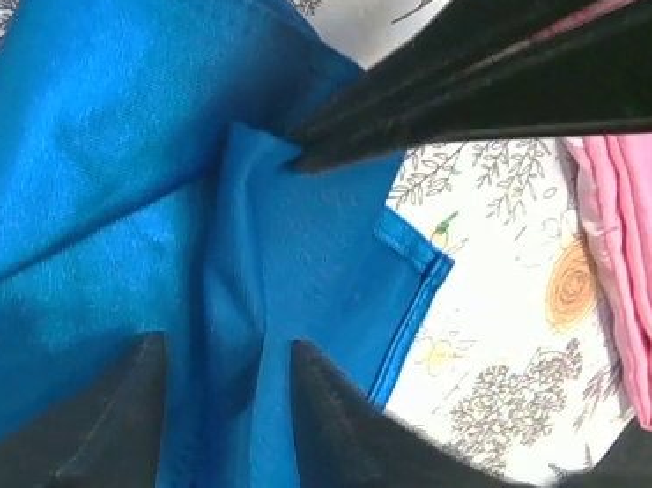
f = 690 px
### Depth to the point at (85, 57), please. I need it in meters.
0.124 m

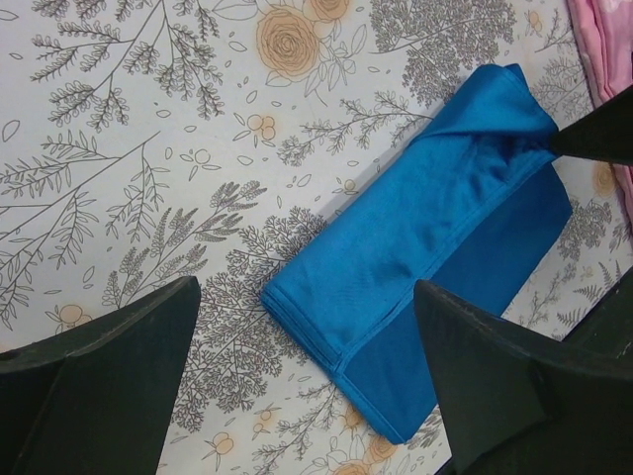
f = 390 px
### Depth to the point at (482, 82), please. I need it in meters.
0.264 m

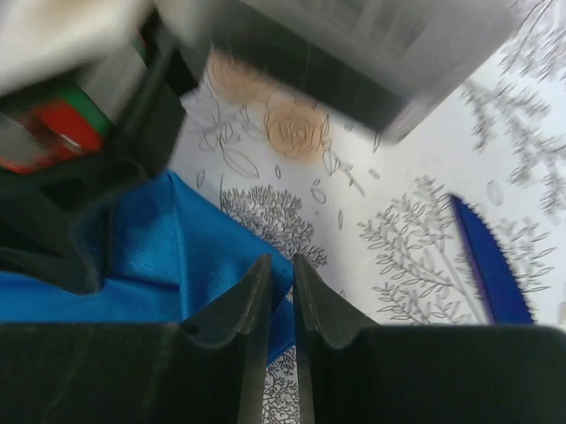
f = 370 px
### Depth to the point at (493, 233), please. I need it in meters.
0.167 m

